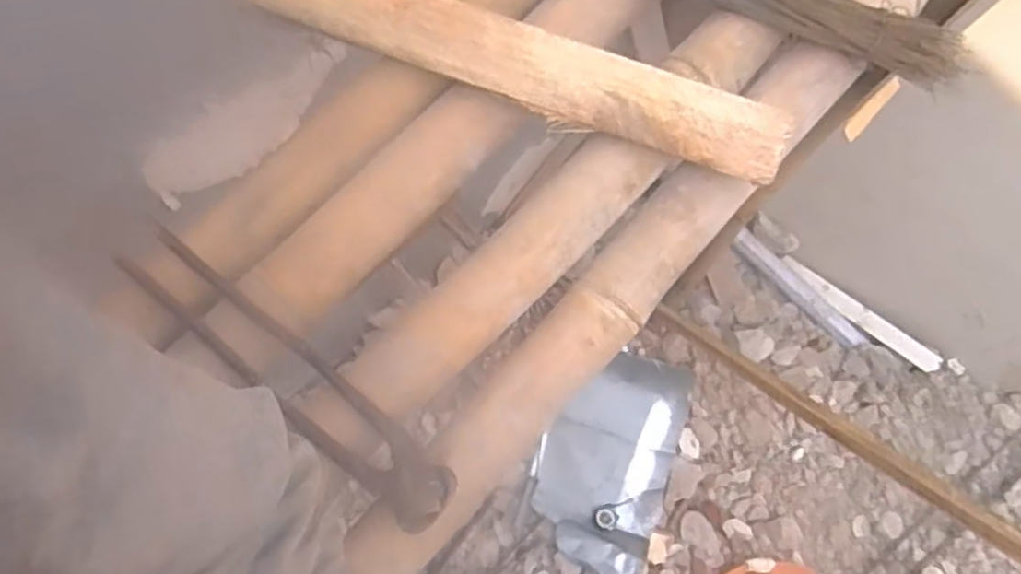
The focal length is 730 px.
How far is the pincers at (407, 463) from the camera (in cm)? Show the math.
Endpoints: (122, 256), (425, 529)
Actual size ~ 30.2 cm
Apparent size = sqrt((425 - 122)**2 + (529 - 256)**2) = 408 px
Depth = focal length * actual size / apparent size = 730 * 30.2 / 408 = 54.0 cm
